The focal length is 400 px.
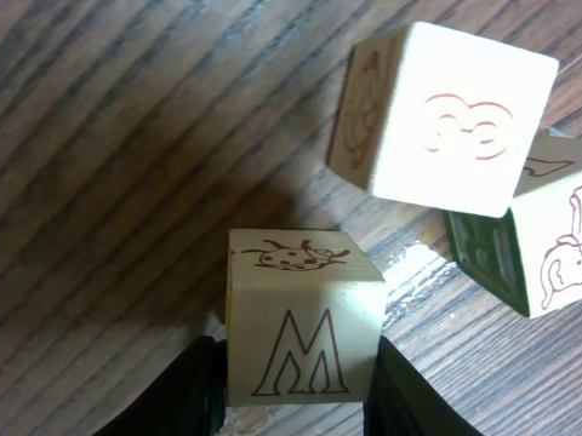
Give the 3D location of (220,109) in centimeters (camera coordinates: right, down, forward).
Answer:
(-1.6, -2.5, 9.1)

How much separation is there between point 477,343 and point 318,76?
0.313 feet

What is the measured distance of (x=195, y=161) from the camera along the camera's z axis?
93mm

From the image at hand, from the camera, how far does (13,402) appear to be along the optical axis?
0.103 m

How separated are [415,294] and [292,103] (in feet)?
0.213

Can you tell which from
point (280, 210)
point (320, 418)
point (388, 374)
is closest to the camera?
point (388, 374)

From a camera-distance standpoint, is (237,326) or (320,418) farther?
(320,418)

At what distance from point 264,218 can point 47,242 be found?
5.3 centimetres

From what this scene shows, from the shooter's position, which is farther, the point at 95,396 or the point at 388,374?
the point at 95,396

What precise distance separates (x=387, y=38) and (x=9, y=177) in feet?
0.283

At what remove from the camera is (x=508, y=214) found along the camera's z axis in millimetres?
80

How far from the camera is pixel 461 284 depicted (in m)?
0.117

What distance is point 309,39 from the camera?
0.090m

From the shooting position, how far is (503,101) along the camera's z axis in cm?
7.1

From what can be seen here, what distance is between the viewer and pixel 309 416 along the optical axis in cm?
12.2

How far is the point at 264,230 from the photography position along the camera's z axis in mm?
100

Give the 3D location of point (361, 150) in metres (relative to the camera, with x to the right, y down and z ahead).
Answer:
(0.014, -0.013, 0.077)
